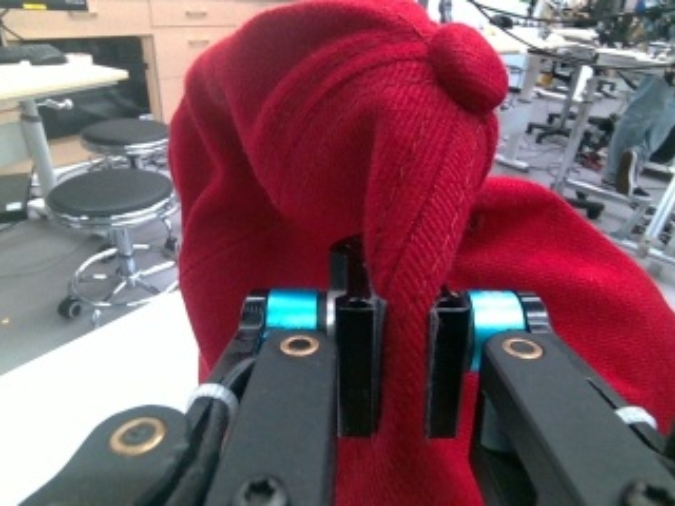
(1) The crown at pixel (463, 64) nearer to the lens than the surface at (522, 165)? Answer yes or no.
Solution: Yes.
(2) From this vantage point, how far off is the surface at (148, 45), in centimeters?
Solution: 249.2 centimeters.
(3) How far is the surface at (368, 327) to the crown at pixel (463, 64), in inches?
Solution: 2.0 inches.
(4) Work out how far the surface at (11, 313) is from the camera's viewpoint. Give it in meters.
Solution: 1.410 meters.
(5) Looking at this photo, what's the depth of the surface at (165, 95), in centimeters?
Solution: 266.8 centimeters.
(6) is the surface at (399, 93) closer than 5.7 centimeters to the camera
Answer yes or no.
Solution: No.
